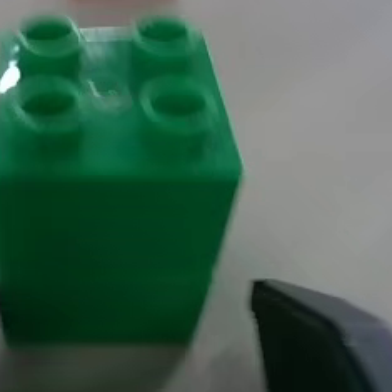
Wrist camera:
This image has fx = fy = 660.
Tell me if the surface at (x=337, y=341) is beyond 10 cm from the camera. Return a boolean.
false
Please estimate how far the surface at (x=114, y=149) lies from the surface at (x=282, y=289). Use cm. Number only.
4
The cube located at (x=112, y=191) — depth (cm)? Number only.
8
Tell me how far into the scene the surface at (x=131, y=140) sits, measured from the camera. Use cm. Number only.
9
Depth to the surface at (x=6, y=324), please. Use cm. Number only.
10
